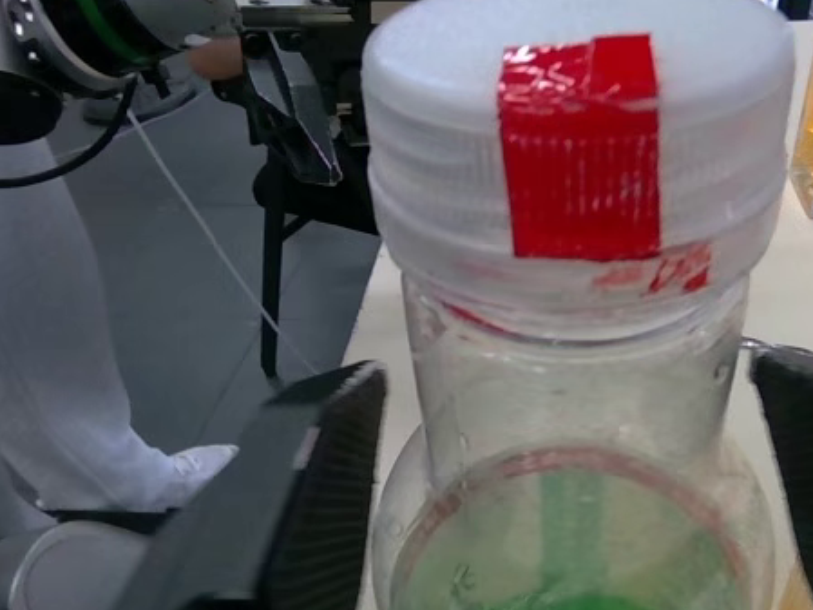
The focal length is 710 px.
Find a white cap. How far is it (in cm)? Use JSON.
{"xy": [576, 98], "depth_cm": 5.5}
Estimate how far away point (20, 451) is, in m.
0.890
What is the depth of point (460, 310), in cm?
7.0
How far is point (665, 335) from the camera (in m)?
0.070
